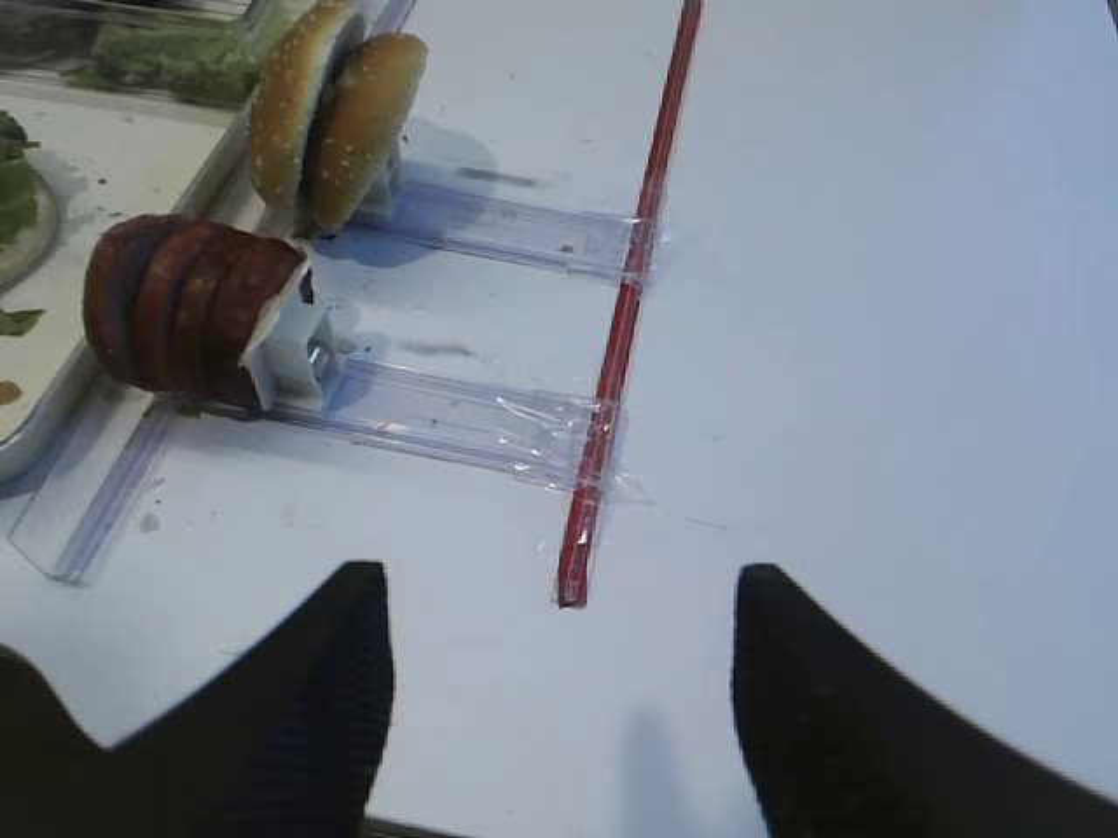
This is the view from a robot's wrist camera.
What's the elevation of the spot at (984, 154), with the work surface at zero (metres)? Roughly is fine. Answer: 0.00
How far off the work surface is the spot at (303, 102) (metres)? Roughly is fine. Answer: 0.08
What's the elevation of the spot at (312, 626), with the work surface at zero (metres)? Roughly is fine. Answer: 0.19
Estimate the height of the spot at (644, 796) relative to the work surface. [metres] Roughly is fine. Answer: 0.00
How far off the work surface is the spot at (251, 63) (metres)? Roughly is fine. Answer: 0.03
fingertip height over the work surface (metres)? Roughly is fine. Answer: 0.17
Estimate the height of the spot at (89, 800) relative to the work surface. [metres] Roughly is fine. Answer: 0.21
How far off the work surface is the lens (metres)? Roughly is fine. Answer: 0.28
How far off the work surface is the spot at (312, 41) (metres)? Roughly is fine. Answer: 0.09
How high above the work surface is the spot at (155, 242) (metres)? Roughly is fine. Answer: 0.07
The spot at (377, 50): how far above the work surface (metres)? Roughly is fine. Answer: 0.08
